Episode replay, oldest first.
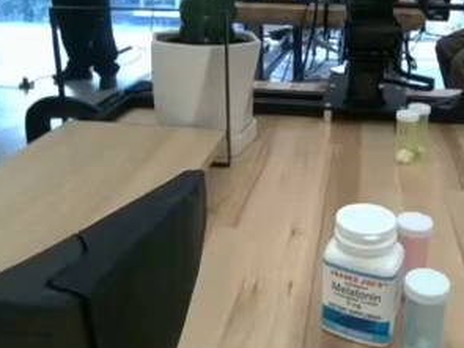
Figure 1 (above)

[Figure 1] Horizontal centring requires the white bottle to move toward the left.
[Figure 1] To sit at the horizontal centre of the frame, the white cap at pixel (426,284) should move left.
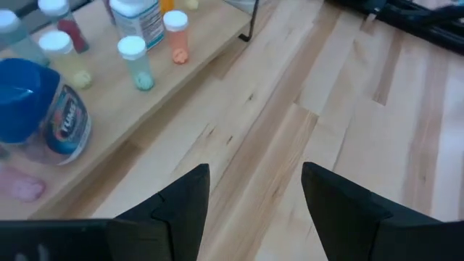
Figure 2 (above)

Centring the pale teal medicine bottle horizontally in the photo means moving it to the right.
